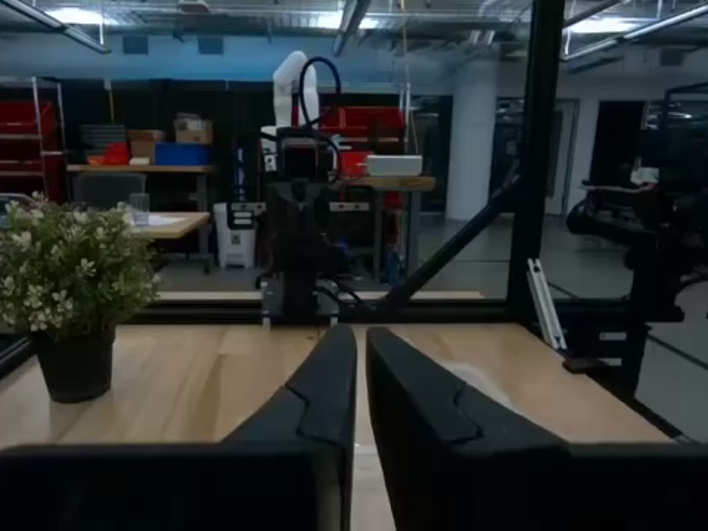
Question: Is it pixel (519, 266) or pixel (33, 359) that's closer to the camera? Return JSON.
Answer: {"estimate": "pixel (33, 359)"}

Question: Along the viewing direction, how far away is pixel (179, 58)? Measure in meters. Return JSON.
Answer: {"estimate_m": 5.29}

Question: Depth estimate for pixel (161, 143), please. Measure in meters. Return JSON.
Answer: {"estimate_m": 4.86}

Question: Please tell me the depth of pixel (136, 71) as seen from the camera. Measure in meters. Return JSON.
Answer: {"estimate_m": 5.21}

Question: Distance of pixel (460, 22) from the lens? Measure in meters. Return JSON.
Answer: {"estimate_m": 5.28}

